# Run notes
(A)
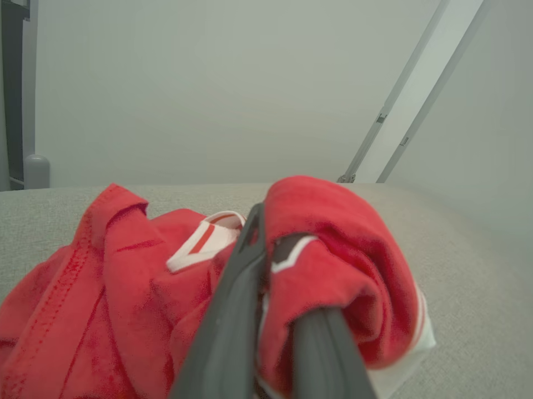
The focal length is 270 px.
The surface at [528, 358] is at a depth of 277 mm.
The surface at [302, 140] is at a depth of 900 mm.
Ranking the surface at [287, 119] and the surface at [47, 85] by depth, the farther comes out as the surface at [287, 119].
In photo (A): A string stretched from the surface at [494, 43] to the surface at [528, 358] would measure 886 mm.
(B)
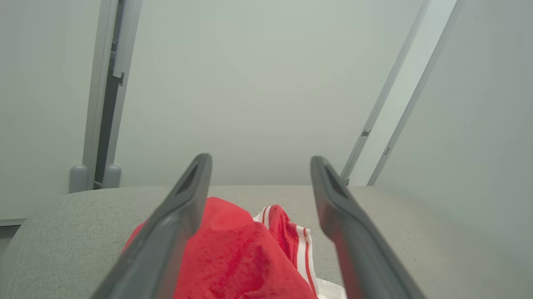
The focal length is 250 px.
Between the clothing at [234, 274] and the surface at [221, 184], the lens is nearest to the clothing at [234, 274].
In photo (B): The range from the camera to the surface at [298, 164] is 1112 mm.
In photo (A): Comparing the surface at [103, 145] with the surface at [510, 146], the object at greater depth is the surface at [510, 146].
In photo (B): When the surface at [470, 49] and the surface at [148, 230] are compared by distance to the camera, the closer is the surface at [148, 230].
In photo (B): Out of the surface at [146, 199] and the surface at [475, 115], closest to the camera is the surface at [146, 199].
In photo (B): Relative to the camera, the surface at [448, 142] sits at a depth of 925 mm.
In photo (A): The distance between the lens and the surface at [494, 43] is 751 mm.
